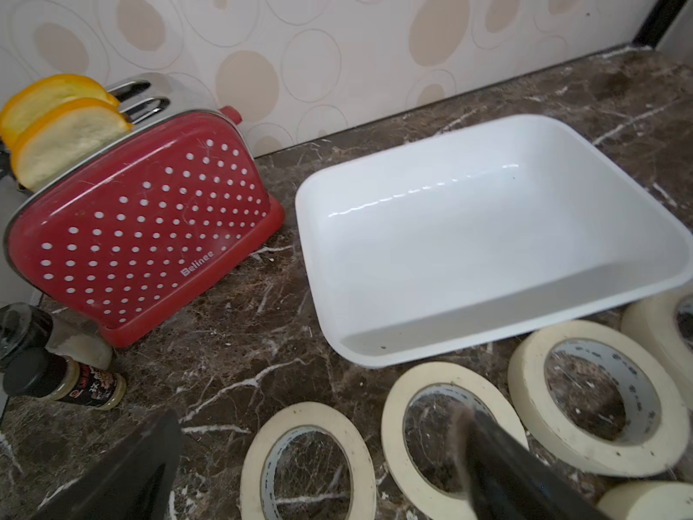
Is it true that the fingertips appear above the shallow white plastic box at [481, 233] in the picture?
no
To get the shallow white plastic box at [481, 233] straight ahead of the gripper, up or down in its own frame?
down
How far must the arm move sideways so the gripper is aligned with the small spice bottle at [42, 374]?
249 mm left
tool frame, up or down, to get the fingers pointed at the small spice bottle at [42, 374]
down
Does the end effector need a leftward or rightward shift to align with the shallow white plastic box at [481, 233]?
right
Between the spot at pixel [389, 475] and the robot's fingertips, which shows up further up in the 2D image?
the robot's fingertips
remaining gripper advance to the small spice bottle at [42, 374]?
~128 mm
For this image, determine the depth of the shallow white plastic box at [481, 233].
~377 mm
